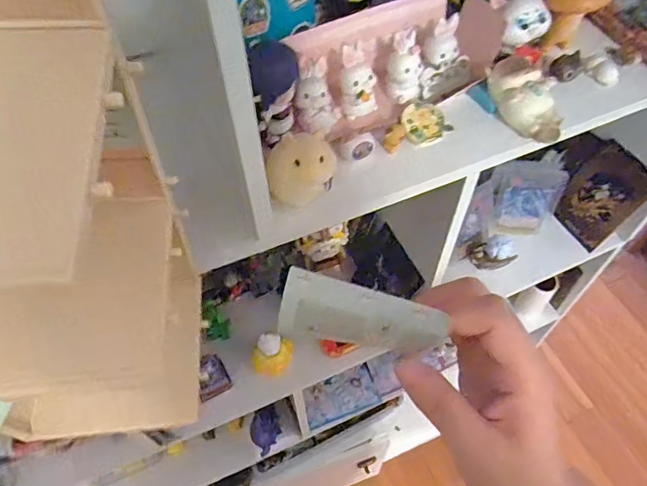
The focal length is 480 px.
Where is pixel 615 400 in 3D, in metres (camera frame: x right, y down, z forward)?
(0.959, 0.518, 1.583)

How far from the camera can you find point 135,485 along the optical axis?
73.1 cm

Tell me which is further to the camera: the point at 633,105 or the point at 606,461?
the point at 606,461

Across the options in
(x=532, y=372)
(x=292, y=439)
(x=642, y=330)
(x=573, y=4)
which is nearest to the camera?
(x=532, y=372)

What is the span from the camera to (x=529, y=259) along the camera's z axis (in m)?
0.724

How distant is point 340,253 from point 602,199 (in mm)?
361

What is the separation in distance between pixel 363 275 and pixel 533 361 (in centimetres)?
39.3

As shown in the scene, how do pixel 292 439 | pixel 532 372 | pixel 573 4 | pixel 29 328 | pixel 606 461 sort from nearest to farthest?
1. pixel 29 328
2. pixel 532 372
3. pixel 573 4
4. pixel 292 439
5. pixel 606 461

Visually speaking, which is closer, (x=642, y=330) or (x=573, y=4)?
(x=573, y=4)

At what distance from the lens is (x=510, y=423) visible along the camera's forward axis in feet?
0.727

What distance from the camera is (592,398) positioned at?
1.584 m

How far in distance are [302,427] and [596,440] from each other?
1.269m

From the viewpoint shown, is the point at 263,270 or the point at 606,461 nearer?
the point at 263,270

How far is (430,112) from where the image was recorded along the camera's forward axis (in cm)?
37.1

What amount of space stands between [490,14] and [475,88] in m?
0.056

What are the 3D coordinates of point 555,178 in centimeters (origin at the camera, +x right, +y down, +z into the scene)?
(30.8, -8.5, 64.0)

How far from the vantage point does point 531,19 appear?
37.6 cm

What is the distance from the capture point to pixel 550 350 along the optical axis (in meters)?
1.602

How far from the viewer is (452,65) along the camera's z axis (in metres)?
0.391

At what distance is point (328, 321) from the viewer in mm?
219

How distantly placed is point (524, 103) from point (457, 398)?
0.236 meters

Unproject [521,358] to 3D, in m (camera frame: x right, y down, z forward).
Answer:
(0.089, 0.052, 0.218)

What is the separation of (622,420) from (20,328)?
1.838 m
